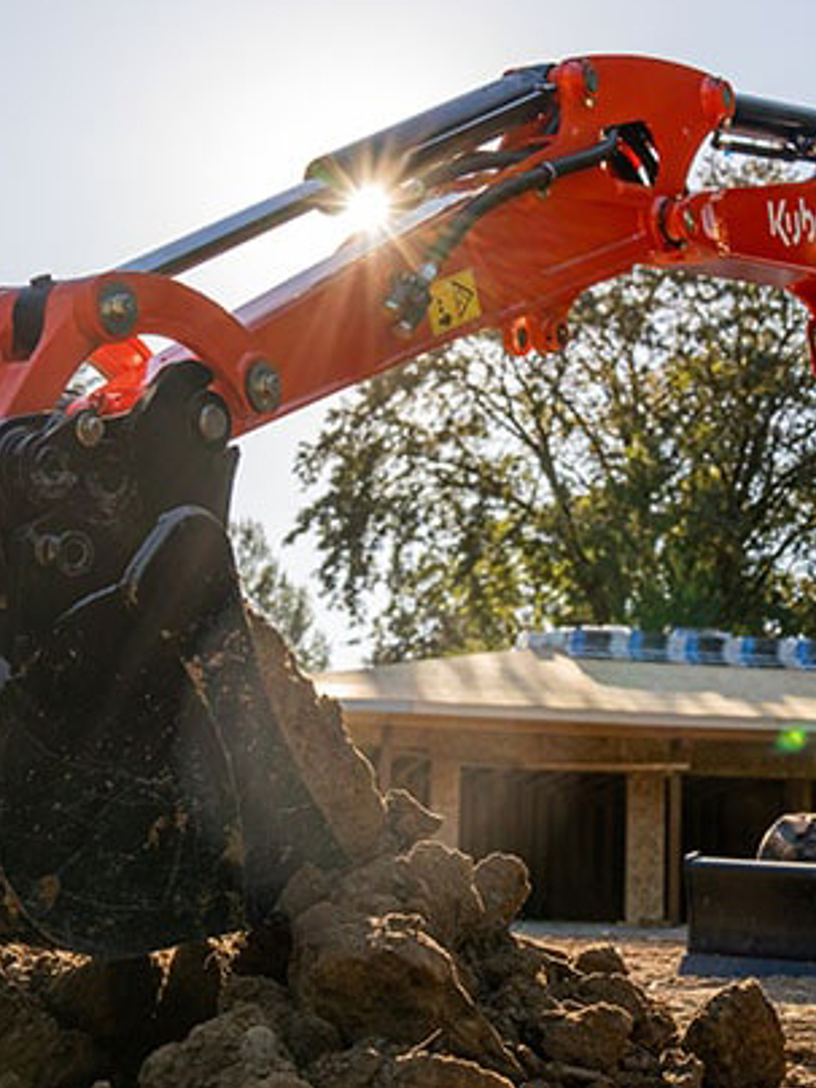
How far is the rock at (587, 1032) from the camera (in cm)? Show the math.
Edges: (539, 1036), (633, 1036)
Real span ≈ 24.3 cm
Apparent span = 633 - 539 = 94 px
Focal length ≈ 1920 px
Distance = focal length × real span / apparent span = 1920 × 24.3 / 94 = 496.3 cm
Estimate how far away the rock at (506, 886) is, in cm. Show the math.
Edges: (502, 852), (502, 928)
Real span ≈ 21.7 cm
Apparent span = 928 - 852 = 76 px
Distance = focal length × real span / apparent span = 1920 × 21.7 / 76 = 548.2 cm
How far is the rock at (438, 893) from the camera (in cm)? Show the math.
Edges: (424, 840), (472, 940)
Real span ≈ 29.1 cm
Apparent span = √((472 - 424)² + (940 - 840)²) = 111 px
Distance = focal length × real span / apparent span = 1920 × 29.1 / 111 = 503.4 cm
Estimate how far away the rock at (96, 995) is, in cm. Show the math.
Edges: (45, 995), (158, 995)
Real span ≈ 27.5 cm
Apparent span = 158 - 45 = 113 px
Distance = focal length × real span / apparent span = 1920 × 27.5 / 113 = 467.3 cm
